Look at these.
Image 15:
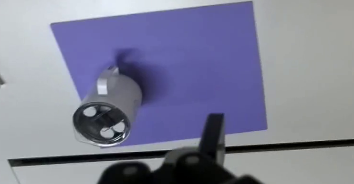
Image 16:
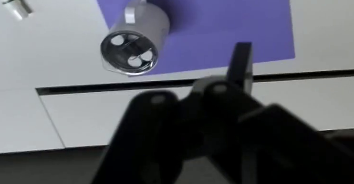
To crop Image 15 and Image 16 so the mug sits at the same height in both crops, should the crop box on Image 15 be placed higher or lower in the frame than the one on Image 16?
lower
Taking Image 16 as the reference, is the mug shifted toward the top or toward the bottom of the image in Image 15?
toward the bottom
